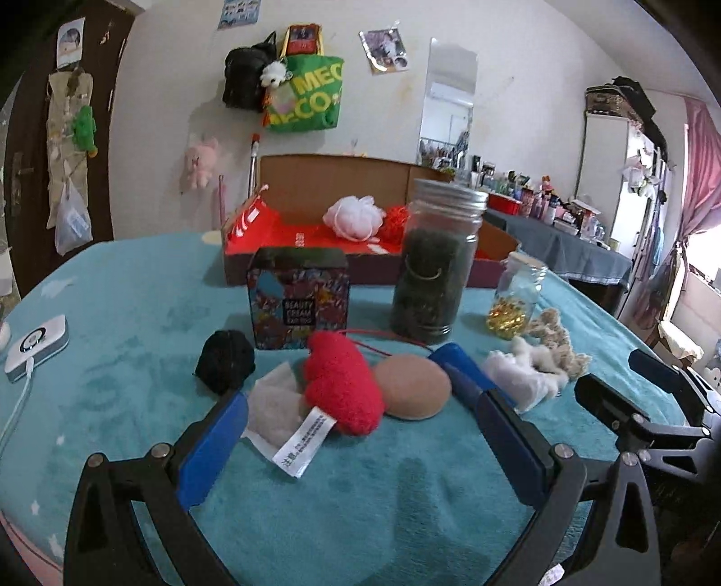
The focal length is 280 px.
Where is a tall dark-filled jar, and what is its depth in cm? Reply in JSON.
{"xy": [435, 260], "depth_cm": 18.7}
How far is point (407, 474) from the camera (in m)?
0.12
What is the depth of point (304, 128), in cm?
97.9
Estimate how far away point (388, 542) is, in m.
0.09
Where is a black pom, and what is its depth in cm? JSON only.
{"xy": [225, 360], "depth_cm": 13.9}
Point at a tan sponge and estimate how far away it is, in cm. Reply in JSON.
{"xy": [412, 385], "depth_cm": 16.5}
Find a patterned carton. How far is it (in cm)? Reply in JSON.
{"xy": [299, 298], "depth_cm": 17.8}
